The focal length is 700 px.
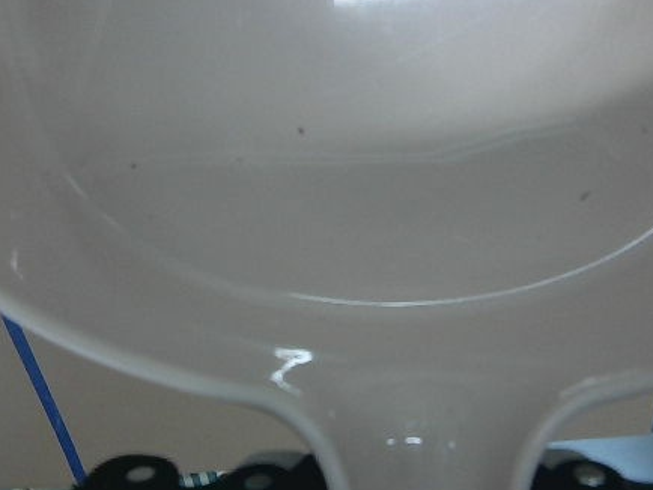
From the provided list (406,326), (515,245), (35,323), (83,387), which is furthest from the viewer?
(83,387)

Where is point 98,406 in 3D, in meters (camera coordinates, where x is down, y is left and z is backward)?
(0.118, 0.166, -0.521)

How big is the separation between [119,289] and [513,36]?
0.401ft

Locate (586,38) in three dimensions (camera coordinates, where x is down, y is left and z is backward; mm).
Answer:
(-57, -71, -190)

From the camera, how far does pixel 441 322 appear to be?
0.163 metres

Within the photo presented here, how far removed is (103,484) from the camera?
4.03 inches

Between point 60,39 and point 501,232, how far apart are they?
127 millimetres

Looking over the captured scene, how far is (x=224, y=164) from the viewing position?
0.637ft

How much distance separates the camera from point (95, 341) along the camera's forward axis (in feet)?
0.435

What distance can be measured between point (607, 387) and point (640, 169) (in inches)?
3.29

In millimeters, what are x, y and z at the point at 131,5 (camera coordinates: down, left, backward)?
(-64, 51, -189)

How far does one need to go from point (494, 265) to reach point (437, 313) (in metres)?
0.024

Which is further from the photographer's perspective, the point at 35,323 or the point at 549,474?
the point at 35,323

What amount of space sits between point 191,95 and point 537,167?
97mm

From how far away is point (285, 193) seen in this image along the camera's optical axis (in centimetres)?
19.4

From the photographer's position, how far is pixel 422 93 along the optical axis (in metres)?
0.194

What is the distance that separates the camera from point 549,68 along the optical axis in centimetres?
19.2

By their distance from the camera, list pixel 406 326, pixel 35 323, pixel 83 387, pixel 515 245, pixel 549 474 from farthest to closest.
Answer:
pixel 83 387
pixel 515 245
pixel 406 326
pixel 35 323
pixel 549 474

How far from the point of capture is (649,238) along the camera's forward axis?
0.179 meters

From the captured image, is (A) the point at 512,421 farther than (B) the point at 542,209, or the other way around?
(B) the point at 542,209

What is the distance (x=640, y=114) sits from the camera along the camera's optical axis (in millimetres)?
189

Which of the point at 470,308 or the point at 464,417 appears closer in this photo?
the point at 464,417

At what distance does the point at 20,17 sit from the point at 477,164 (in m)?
0.126
